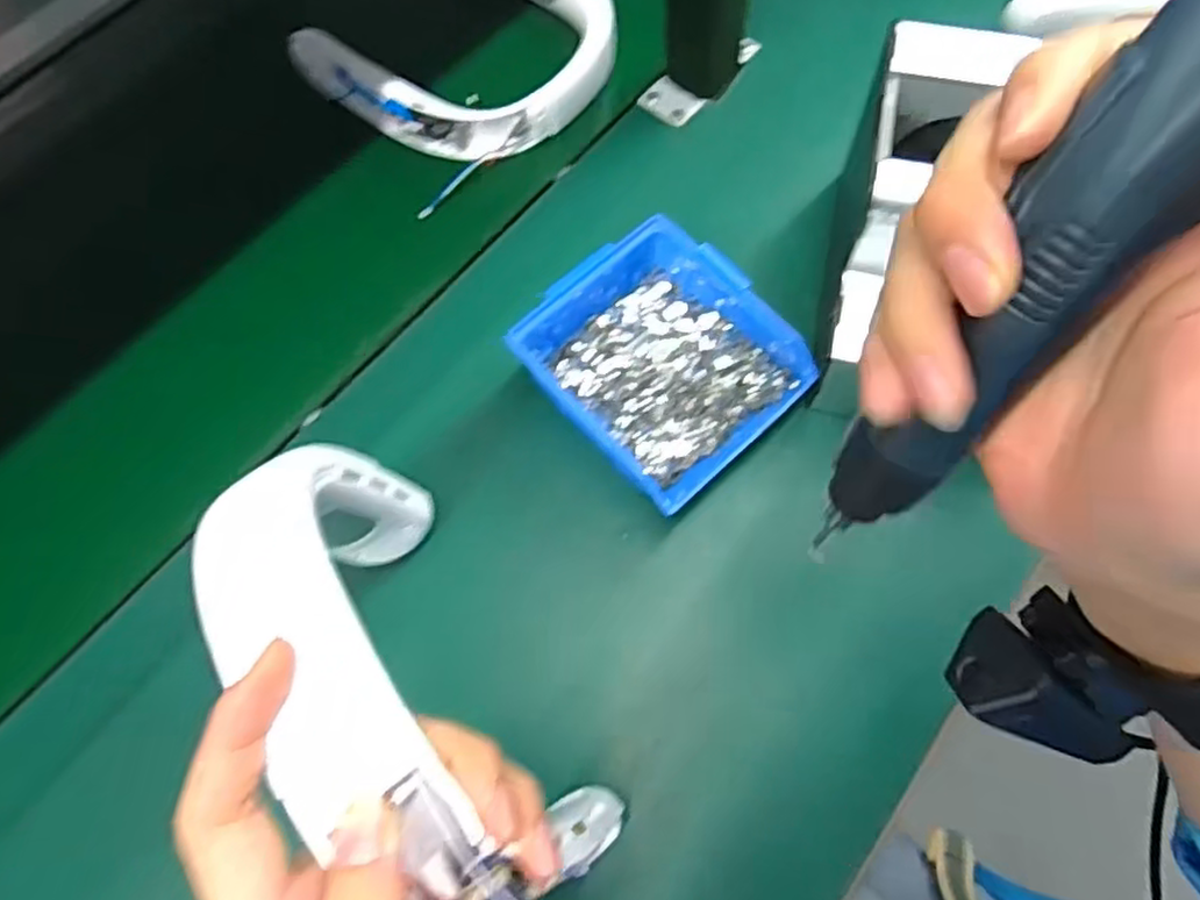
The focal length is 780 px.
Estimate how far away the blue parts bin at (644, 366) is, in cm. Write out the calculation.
Edges: (576, 266), (748, 449)
Physical size ≈ 14.8 cm
Apparent size = √((748 - 576)² + (449 - 266)²) = 251 px
Depth = focal length × physical size / apparent size = 780 × 14.8 / 251 = 46.0 cm
